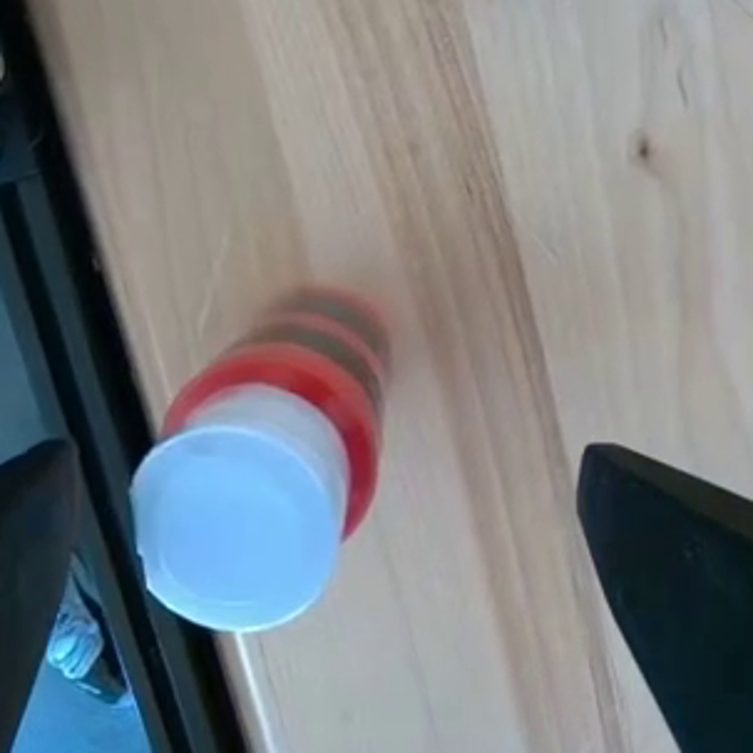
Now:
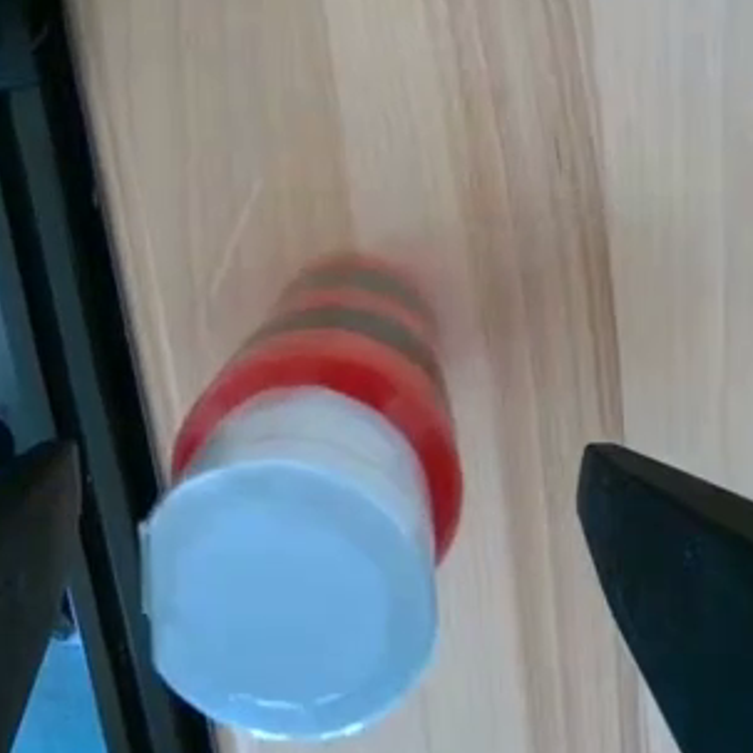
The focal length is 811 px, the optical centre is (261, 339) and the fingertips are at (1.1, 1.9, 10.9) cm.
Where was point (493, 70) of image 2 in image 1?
[406, 127]
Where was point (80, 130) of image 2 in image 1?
[77, 208]
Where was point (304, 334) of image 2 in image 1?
[259, 347]
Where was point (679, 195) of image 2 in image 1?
[571, 213]
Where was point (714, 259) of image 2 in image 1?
[609, 264]
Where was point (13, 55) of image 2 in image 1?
[18, 154]
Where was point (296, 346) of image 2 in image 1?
[252, 355]
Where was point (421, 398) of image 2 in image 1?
[350, 397]
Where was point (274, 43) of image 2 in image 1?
[227, 122]
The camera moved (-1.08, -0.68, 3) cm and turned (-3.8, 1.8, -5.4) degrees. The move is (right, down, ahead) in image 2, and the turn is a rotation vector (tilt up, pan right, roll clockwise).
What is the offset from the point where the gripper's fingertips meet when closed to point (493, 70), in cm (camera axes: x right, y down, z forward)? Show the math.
In image 1: (406, 127)
Lens distortion: small
Corrected for the turn = (406, 127) rotated by (3.8, -1.8, 5.4) degrees = (404, 84)
Parallax in x = 404 − 493 = -89 px
Pixels from centre = 404 − 261 = 143 px
Depth = (focal length × move right − pixels from centre × move ahead) ÷ parallax = (811 × (-1.08) − 143 × 3) ÷ (-89) = (-875.88 − 429) ÷ (-89) = -1304.88 ÷ (-89) = 14.7 cm
Right of the camera = (x − centre x) × depth ÷ focal length = (493 − 261) × 14.7 ÷ 811 = 4.2 cm
Down from the camera = (y − centre y) × depth ÷ focal length = (70 − 339) × 14.7 ÷ 811 = -4.9 cm
From the fingertips = (right, down, depth) − fingertips = (4.2, -4.9, 14.7) − (1.1, 1.9, 10.9) = (3.1, -6.8, 3.8) cm
Between the fingers? no
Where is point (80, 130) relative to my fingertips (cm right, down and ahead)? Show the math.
In image 1: (77, 208)
Lens distortion: small
Corrected for the turn = (77, 208) rotated by (3.8, -1.8, 5.4) degrees = (63, 133)
Parallax in x = 63 − 80 = -17 px
Pixels from centre = 63 − 261 = -198 px
Depth = (focal length × move right − pixels from centre × move ahead) ÷ parallax = (811 × (-1.08) − (-198) × 3) ÷ (-17) = (-875.88 − (-594)) ÷ (-17) = -281.88 ÷ (-17) = 16.6 cm
Right of the camera = (x − centre x) × depth ÷ focal length = (80 − 261) × 16.6 ÷ 811 = -3.7 cm
Down from the camera = (y − centre y) × depth ÷ focal length = (130 − 339) × 16.6 ÷ 811 = -4.3 cm
From the fingertips = (right, down, depth) − fingertips = (-3.7, -4.3, 16.6) − (1.1, 1.9, 10.9) = (-4.8, -6.2, 5.7) cm
Between the fingers? no
